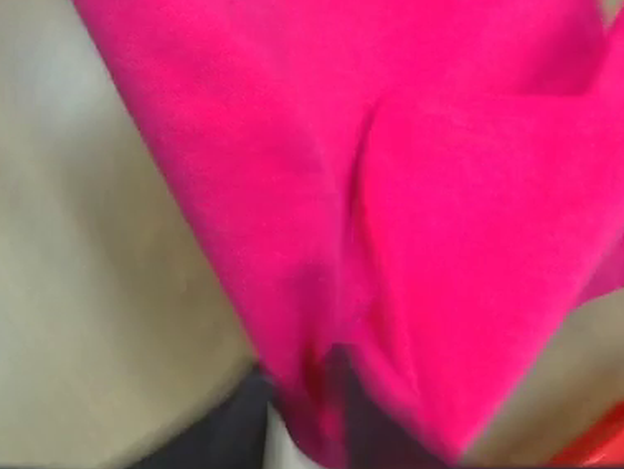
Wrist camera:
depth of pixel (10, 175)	40 cm
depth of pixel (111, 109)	42 cm
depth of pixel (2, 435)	36 cm
